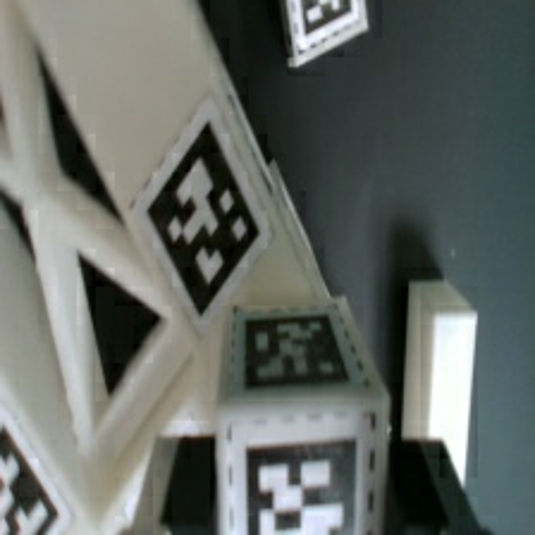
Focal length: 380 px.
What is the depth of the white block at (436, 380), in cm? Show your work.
Actual size ~ 3.2 cm
Edges: (407, 379), (471, 383)
Size in pixels = sqrt((471 - 407)**2 + (383 - 379)**2) = 64 px
Depth = focal length * actual size / size in pixels = 380 * 3.2 / 64 = 19.0 cm
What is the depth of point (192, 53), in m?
0.088
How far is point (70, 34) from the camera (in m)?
0.086
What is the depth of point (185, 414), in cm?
10.5
